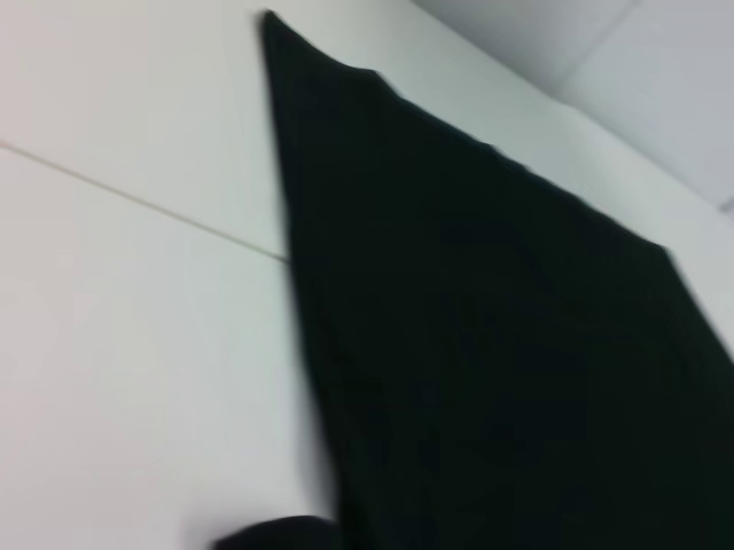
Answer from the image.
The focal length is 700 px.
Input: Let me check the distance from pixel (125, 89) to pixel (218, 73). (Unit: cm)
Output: Around 8.6 centimetres.
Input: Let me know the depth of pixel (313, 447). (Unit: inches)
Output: Around 11.4 inches.
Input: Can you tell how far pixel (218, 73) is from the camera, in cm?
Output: Around 44.7 centimetres.
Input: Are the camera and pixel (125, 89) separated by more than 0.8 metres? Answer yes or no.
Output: No.
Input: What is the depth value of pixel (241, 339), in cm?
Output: Around 30.4 centimetres.
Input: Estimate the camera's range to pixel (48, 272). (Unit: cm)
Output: Around 26.6 centimetres.
